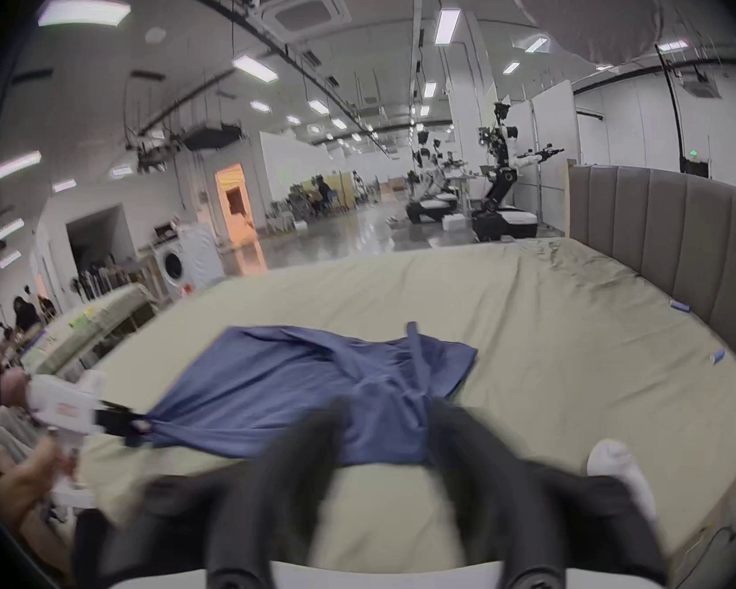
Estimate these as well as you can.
how far away is point (199, 169) from the camera in this shot
I need it in meters. -> It's about 6.21 m away.
Point (179, 394) and point (428, 152): which of them is farther from the lens? -> Point (428, 152) is deeper.
How much farther off is point (546, 189) than point (172, 310), in meters? -> It's 1.52 m deeper.
does the camera sit more than 10 m from point (257, 107)
Return a boolean. -> False
Camera-to-point (316, 163) range, in meters? -> It's about 7.20 m away.
Not the pixel distance, the real one: how far is point (316, 163) from point (172, 310), in meters? -> Just about 7.52 m.
